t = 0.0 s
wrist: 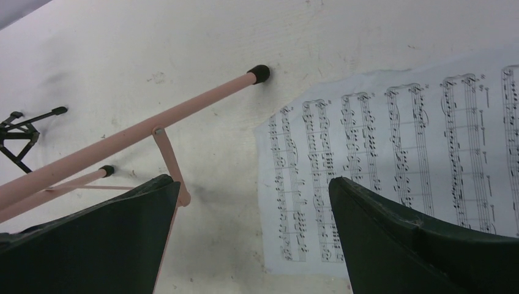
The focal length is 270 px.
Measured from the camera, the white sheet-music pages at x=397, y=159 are 25.7 cm away.
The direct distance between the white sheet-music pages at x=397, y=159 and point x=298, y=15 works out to 19.0 cm.
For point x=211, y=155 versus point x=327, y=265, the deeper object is point x=211, y=155.
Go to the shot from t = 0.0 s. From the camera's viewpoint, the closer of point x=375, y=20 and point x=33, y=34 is point x=375, y=20.
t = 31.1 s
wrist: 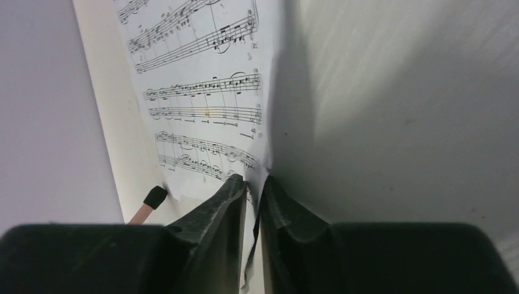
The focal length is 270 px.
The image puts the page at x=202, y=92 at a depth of 17.2 cm.
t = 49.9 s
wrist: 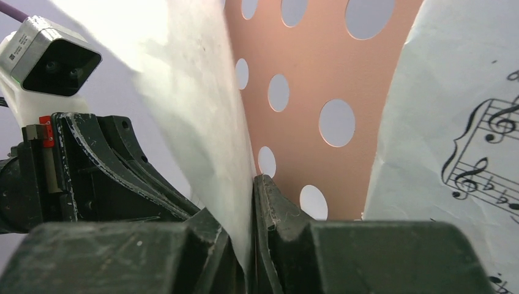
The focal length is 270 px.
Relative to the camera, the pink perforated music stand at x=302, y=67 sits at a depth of 15.8 cm.
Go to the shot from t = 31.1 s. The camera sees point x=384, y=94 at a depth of 8.5 cm.
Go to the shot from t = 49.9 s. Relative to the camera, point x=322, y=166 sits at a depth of 15.2 cm.
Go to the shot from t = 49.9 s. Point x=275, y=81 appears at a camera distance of 18.6 cm.
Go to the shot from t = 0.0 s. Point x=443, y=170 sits 24.1 cm from the camera.
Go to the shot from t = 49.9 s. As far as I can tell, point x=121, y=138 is 20.1 cm from the camera.
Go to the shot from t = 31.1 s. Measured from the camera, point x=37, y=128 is 44.9 cm away.
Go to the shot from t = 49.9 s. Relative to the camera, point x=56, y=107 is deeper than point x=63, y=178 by 2.5 cm.
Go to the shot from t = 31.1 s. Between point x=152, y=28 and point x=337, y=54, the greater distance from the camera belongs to point x=152, y=28.
